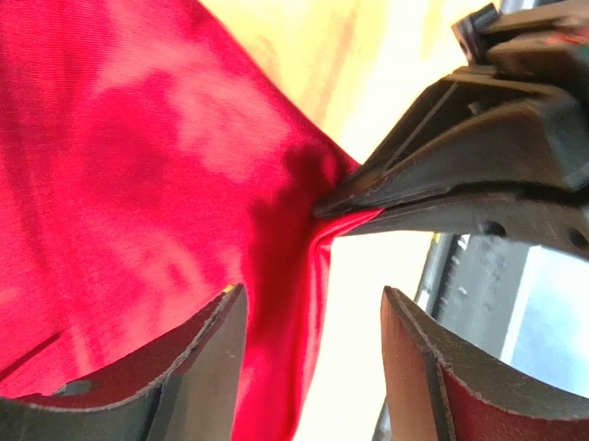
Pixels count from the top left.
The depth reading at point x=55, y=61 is 15.5 cm.
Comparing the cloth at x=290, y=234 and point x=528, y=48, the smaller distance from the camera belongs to point x=528, y=48.
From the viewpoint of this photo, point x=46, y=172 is 15.6 cm away.
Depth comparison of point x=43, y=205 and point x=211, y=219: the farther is point x=211, y=219.
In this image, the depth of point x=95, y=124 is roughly 16.5 cm.
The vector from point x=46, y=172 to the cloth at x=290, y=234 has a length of 10.5 cm.
